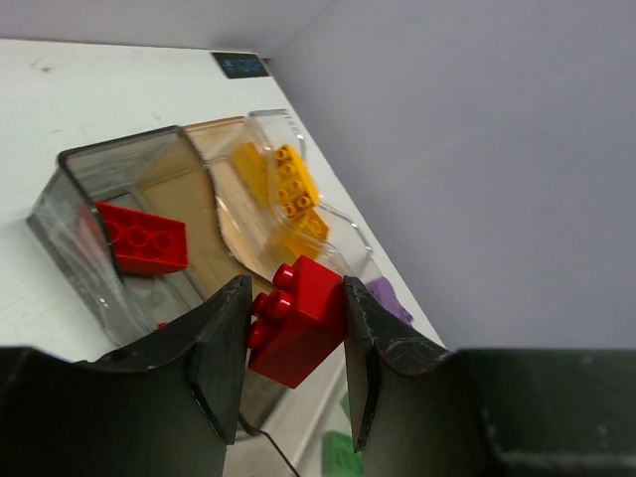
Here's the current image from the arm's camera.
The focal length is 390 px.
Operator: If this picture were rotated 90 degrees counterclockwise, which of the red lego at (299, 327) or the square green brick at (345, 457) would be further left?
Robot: The red lego
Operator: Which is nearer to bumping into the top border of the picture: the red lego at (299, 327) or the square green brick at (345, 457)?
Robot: The red lego
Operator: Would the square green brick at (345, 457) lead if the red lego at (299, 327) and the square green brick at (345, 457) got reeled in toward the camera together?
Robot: No
